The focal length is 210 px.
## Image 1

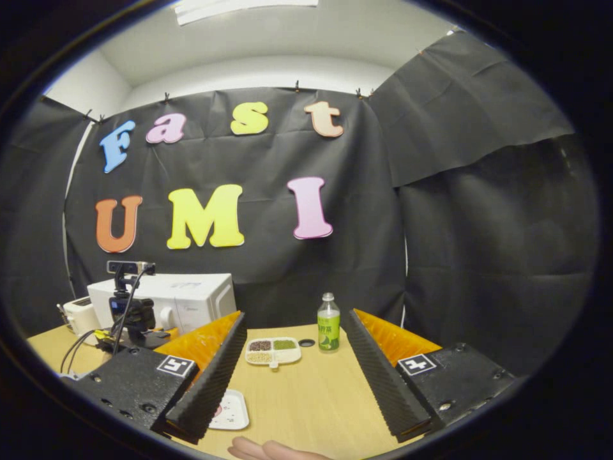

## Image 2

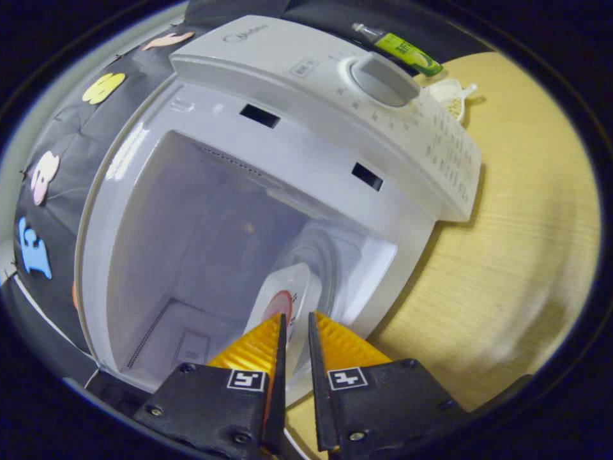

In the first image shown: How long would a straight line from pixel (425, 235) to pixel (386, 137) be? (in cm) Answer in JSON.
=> {"answer_cm": 59.9}
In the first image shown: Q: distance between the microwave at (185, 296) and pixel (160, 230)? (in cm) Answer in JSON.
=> {"answer_cm": 52.0}
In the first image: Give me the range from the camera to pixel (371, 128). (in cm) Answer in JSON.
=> {"answer_cm": 95.8}
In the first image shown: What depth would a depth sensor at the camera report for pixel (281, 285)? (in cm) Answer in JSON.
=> {"answer_cm": 80.9}
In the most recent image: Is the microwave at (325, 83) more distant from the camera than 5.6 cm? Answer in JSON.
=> {"answer": true}
